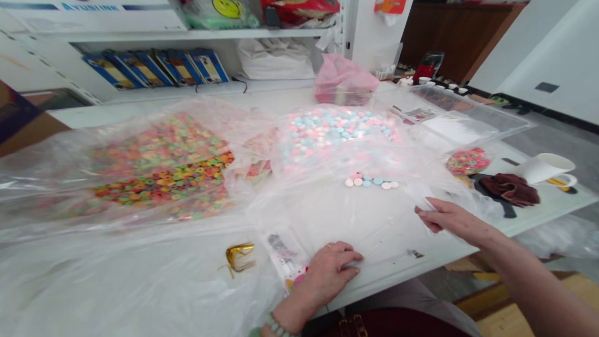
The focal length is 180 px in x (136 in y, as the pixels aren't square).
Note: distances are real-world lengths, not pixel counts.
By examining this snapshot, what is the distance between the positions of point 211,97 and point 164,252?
0.451 metres

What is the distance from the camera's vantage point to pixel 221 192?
502 mm

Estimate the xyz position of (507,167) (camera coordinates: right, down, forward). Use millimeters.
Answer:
(664, -1, 439)

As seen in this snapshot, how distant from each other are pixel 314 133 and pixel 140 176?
17.77 inches

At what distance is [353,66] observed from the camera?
0.778 m

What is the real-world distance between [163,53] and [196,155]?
883mm

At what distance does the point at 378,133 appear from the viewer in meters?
0.535

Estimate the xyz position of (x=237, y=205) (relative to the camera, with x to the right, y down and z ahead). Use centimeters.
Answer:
(-13.5, 11.3, 44.9)

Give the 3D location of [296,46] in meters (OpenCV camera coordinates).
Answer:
(-0.012, -0.864, 0.926)

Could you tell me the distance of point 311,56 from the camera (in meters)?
1.013

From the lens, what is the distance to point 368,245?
14.26 inches

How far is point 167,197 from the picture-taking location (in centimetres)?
49.0

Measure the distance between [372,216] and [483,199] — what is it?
0.813 ft

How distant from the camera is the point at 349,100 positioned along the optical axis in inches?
29.54

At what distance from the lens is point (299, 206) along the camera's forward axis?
44.7 cm

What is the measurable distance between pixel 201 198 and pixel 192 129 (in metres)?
0.252

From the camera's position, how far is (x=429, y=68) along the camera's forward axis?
105.0 cm

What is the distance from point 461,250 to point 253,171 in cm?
54.9
